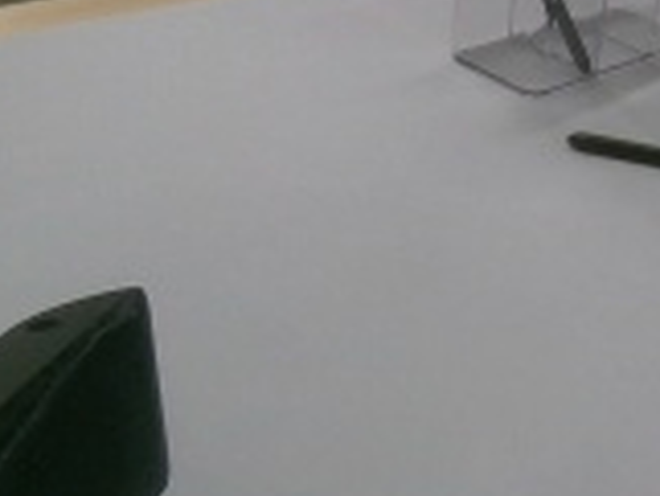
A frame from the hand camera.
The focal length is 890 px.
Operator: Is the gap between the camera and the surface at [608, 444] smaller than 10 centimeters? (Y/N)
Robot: N
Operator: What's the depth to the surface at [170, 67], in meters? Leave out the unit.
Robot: 0.424
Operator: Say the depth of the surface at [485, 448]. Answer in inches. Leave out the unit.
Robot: 8.9
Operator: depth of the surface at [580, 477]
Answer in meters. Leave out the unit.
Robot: 0.217
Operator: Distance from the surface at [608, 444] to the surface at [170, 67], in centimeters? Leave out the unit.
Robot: 27.9
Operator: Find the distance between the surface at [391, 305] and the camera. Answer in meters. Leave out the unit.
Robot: 0.277
